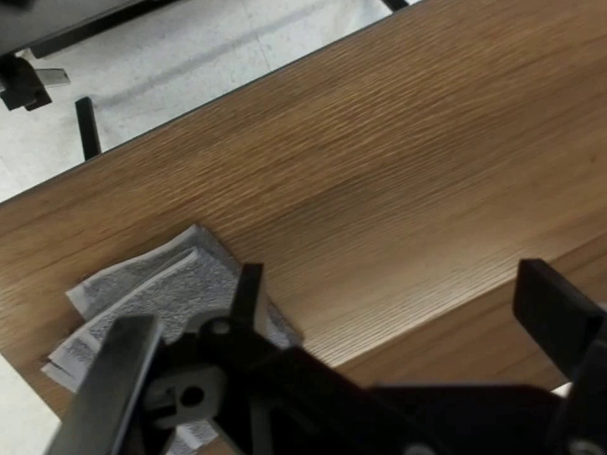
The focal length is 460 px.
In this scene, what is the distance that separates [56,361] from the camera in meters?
0.393

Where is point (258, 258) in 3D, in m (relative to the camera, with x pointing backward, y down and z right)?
(-0.403, 0.027, -0.038)

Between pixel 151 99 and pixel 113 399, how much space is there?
38.62 inches

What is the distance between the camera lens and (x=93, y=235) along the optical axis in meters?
0.375

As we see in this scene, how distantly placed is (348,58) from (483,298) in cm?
26.7

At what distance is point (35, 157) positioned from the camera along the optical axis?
99.8cm

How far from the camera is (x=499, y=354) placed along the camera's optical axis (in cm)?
48.6

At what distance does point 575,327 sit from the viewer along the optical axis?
0.126 m

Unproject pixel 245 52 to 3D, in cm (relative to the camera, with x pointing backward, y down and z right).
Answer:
(-97.2, -36.4, -12.1)

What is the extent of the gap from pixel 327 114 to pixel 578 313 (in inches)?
10.80

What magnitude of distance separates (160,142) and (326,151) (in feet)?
0.425

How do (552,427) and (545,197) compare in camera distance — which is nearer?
(552,427)

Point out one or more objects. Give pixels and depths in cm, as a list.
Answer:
- towel (162, 297): 38.4 cm

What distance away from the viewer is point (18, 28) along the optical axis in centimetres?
31.8

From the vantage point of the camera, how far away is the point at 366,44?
354 mm

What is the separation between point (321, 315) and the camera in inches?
17.13

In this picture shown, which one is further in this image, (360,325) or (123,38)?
(123,38)

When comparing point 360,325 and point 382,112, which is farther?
point 360,325
